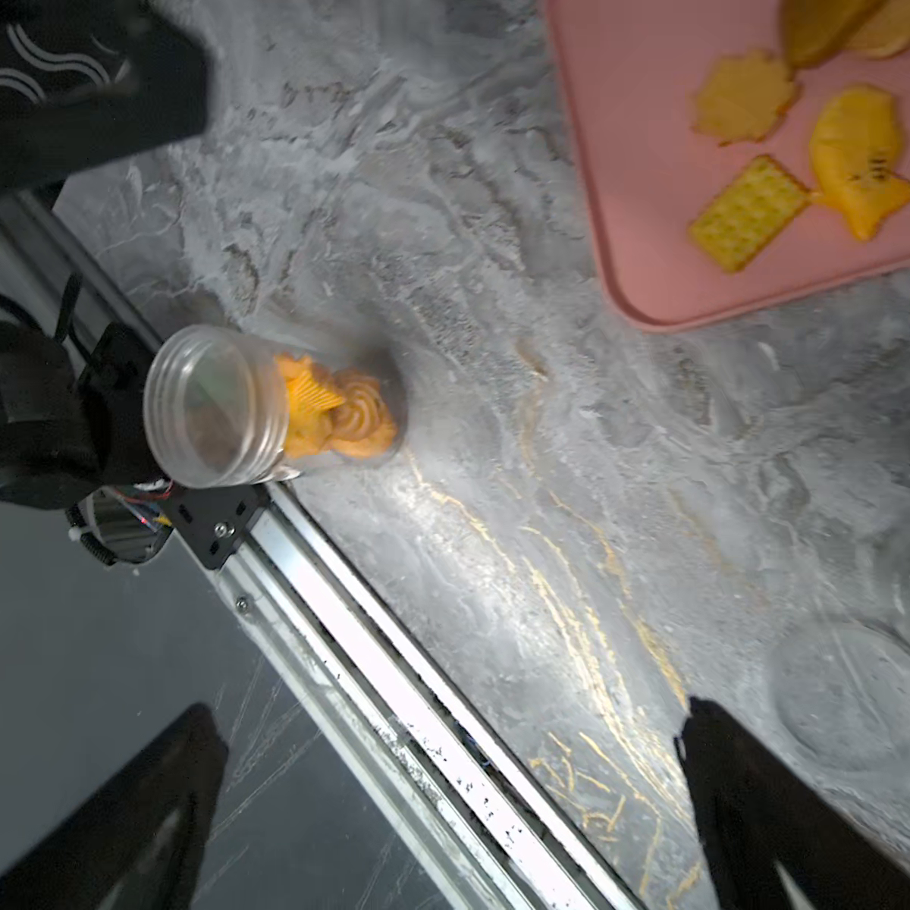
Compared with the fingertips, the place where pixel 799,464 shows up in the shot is higher.
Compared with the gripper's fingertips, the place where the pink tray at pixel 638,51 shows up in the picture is higher.
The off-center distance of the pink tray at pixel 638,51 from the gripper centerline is 3.7 inches to the right.
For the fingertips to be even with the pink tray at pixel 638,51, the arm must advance 10.6 inches.
